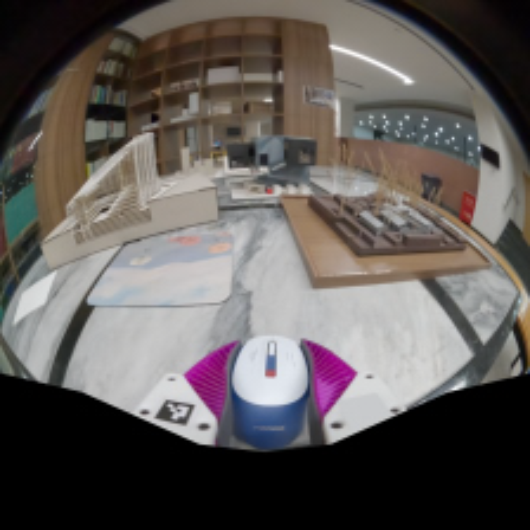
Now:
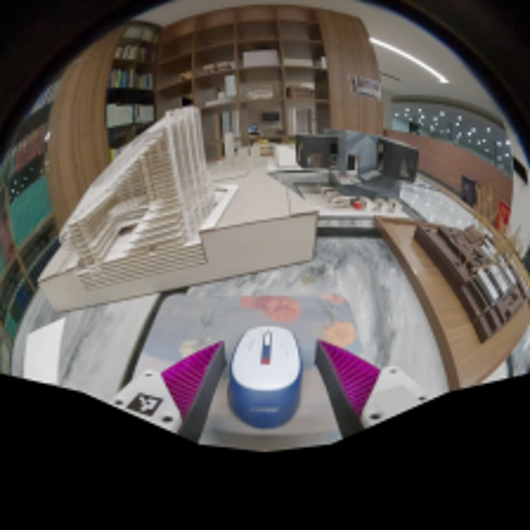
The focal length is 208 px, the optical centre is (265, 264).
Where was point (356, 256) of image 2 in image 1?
[251, 216]
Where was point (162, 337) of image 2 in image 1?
[120, 259]
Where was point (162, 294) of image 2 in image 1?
[123, 244]
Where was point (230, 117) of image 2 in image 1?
[195, 132]
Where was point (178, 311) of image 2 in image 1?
[132, 248]
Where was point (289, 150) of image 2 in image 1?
hidden
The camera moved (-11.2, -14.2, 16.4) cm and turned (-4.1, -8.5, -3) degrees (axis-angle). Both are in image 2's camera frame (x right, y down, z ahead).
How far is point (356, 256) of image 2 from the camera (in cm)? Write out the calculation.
In image 1: (251, 216)
Lens distortion: too large to triangulate
Depth by eye ≈ 34.2 cm
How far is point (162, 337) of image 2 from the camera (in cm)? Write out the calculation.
In image 1: (120, 259)
Lens distortion: too large to triangulate
Depth by eye ≈ 22.6 cm
